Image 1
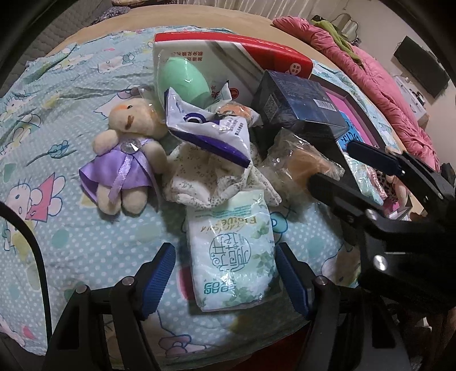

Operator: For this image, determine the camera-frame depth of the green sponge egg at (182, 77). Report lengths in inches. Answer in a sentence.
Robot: From the viewpoint of this photo, the green sponge egg at (182, 77) is 4.1 in away.
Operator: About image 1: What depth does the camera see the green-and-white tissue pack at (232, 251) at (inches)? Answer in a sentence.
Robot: The camera sees the green-and-white tissue pack at (232, 251) at a depth of 3.9 in.
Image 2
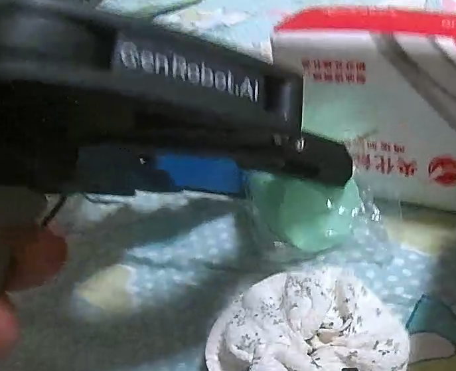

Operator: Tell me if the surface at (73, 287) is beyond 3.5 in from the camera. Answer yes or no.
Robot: Yes.
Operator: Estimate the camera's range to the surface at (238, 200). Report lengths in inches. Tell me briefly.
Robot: The surface at (238, 200) sits 7.9 in from the camera.
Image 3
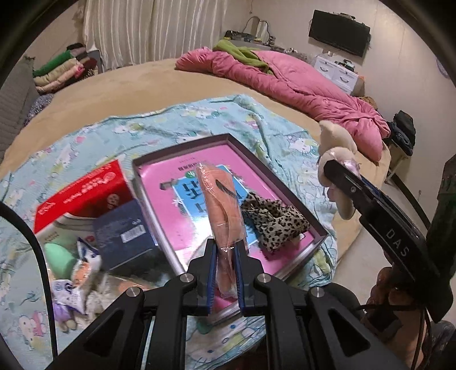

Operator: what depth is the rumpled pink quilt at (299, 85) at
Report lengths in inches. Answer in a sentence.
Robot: From the lens, the rumpled pink quilt at (299, 85) is about 25.6 in away.
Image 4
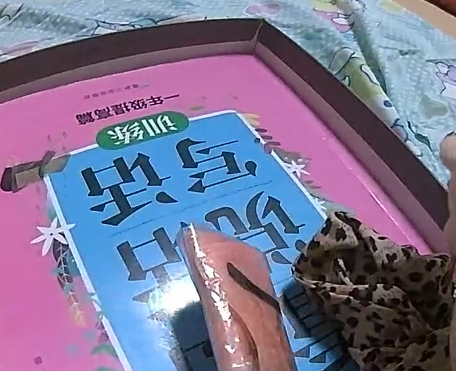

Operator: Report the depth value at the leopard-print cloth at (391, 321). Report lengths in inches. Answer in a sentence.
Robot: In this image, the depth of the leopard-print cloth at (391, 321) is roughly 5.1 in.
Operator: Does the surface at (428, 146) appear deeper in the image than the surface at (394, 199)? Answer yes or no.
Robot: Yes.
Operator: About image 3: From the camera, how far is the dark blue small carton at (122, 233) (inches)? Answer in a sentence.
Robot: Looking through the camera, the dark blue small carton at (122, 233) is about 6.9 in away.
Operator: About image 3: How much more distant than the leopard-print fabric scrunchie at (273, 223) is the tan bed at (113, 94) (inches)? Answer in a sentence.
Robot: The depth gap between the leopard-print fabric scrunchie at (273, 223) and the farther tan bed at (113, 94) is 13.5 in.
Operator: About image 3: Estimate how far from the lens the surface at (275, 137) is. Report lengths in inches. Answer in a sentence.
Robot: From where the picture was taken, the surface at (275, 137) is about 17.1 in away.
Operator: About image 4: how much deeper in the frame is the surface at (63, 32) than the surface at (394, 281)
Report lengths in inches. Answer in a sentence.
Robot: Seen from the camera, the surface at (63, 32) lies further off than the surface at (394, 281) by about 6.4 in.
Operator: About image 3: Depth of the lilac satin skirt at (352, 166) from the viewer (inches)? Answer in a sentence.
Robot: Relative to the camera, the lilac satin skirt at (352, 166) sits at a depth of 5.0 in.
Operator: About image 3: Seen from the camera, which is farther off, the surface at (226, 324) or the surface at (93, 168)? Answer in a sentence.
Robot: Of the pair the surface at (226, 324) and the surface at (93, 168), the one farther out is the surface at (93, 168).
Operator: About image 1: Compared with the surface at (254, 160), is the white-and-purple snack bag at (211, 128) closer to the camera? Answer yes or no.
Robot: Yes.
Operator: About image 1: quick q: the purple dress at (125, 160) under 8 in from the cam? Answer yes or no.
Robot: Yes.
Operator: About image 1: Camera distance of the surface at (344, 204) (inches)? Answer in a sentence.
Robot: Along the camera's viewing axis, the surface at (344, 204) is 3.3 in out.
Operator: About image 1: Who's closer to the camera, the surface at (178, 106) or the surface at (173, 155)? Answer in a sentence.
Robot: Of the surface at (178, 106) and the surface at (173, 155), nearest the camera position is the surface at (178, 106).
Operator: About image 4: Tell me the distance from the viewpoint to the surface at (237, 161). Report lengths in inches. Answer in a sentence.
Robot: Relative to the camera, the surface at (237, 161) sits at a depth of 8.3 in.
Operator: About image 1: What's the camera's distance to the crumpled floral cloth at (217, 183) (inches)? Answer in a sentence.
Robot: Along the camera's viewing axis, the crumpled floral cloth at (217, 183) is 4.0 in out.
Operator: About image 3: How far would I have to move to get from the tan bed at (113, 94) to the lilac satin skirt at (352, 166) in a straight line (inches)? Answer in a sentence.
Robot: The straight-line distance between the tan bed at (113, 94) and the lilac satin skirt at (352, 166) is 36.1 in.
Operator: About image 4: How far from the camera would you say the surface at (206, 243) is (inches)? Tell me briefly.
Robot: The scene depth at the surface at (206, 243) is 5.0 in.
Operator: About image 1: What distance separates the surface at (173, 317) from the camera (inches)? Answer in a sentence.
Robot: Along the camera's viewing axis, the surface at (173, 317) is 3.8 in out.
